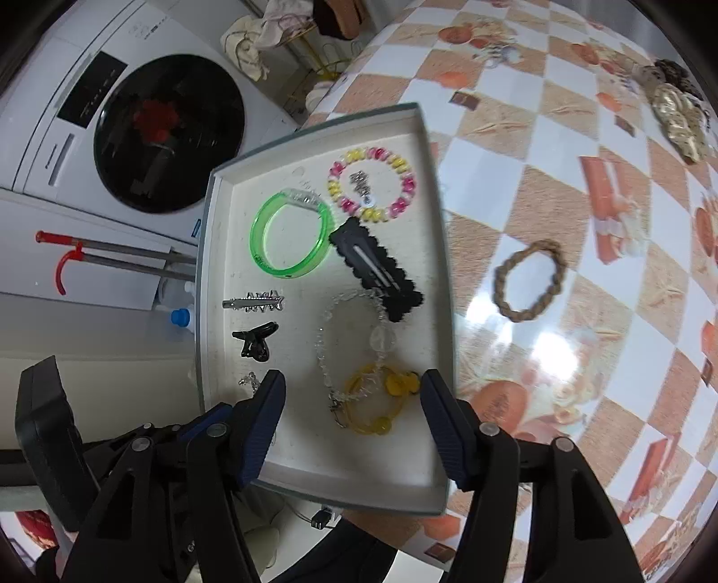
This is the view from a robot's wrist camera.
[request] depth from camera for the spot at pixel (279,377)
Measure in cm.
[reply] I'd say 11 centimetres.
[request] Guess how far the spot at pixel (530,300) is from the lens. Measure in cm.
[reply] 16 centimetres.
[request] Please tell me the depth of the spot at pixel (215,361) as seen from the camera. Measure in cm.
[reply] The depth is 23 centimetres.
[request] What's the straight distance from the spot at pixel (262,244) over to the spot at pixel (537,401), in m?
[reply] 0.25 metres or so.
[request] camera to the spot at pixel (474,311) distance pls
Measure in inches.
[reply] I'd estimate 7 inches.
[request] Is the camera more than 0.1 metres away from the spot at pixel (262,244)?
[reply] Yes.
